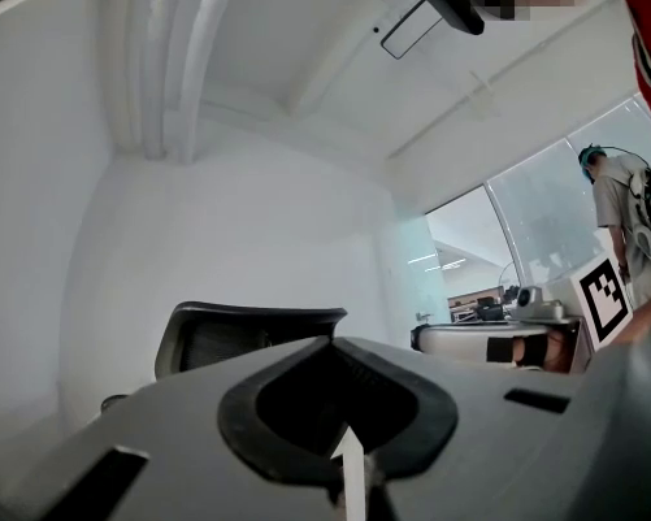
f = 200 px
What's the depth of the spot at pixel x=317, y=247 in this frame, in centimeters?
It's 148 centimeters away.
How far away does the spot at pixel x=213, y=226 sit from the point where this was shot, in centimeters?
Roughly 112 centimeters.
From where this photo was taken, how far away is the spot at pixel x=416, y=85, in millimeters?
1618 millimeters from the camera.
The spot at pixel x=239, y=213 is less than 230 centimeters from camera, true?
Yes.
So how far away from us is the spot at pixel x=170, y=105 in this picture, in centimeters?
67 centimeters or so.
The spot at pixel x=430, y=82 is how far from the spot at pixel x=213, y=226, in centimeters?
~269 centimeters
